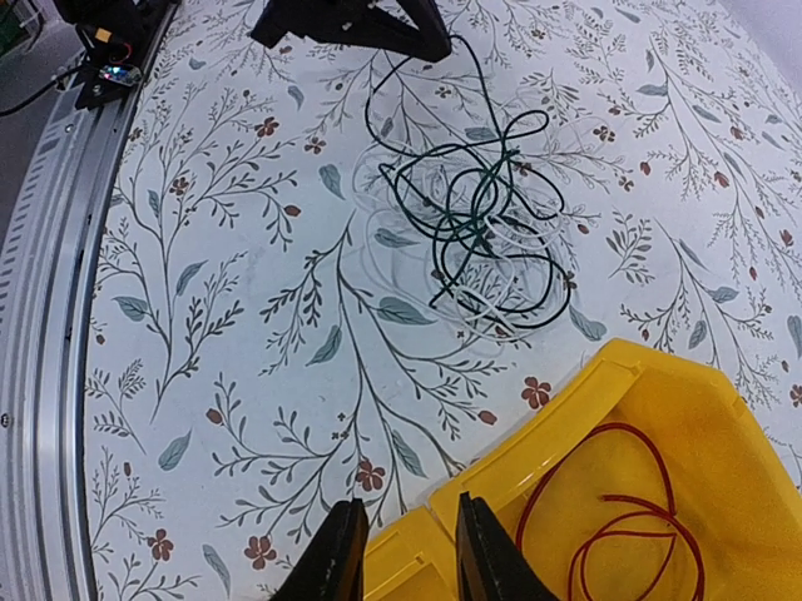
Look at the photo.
Question: How far is the bin at [702, 415] from the end of the gripper fingers?
Answer: 13.9 cm

